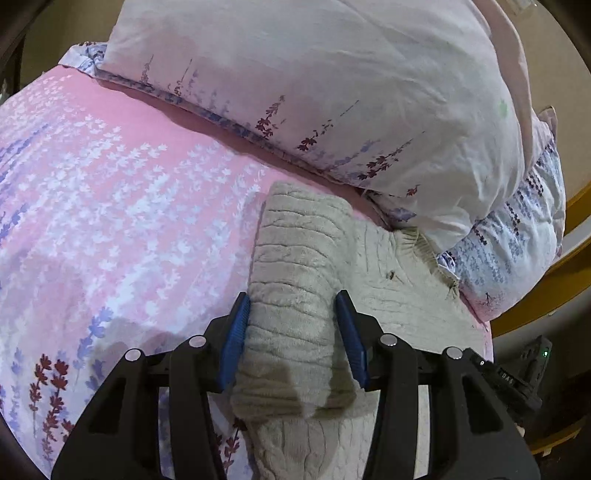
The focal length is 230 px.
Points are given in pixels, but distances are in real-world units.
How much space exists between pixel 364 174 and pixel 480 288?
1.175 feet

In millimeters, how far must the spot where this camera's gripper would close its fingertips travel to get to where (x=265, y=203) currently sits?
76

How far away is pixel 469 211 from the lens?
0.731 ft

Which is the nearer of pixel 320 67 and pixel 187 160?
pixel 320 67

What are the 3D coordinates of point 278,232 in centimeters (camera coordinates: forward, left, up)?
(14.2, 1.0, 0.5)

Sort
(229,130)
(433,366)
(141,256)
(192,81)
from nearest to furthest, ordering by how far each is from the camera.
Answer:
(433,366) < (141,256) < (192,81) < (229,130)

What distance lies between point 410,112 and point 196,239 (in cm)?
17.1

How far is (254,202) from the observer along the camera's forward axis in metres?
0.163

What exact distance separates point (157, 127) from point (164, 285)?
12.4 cm

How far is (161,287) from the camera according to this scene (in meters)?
0.100

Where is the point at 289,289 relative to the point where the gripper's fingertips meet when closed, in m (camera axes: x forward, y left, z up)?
(-0.011, 0.003, 0.008)

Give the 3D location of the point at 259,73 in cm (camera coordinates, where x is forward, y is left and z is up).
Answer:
(12.0, 2.3, 11.0)

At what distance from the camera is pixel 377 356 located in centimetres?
7.4

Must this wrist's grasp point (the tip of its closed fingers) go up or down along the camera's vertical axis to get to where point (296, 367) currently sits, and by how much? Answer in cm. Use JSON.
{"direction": "down", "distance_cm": 2.6}

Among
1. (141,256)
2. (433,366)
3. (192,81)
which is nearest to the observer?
(433,366)

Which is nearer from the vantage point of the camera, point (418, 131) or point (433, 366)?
point (433, 366)

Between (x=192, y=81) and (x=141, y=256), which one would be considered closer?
(x=141, y=256)

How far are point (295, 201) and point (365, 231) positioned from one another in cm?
9.2

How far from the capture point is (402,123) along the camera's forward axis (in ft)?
0.469

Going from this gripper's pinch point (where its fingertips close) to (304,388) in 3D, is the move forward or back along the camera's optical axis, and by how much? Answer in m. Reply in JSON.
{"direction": "back", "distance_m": 0.038}

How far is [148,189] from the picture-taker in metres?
0.117

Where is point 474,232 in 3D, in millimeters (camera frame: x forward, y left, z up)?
(298, -305, 12)

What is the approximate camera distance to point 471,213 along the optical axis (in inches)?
8.97

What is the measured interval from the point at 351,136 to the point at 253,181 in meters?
0.084

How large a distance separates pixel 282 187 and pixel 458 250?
1.084 ft

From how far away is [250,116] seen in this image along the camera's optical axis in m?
0.155

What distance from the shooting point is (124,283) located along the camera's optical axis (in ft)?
0.290
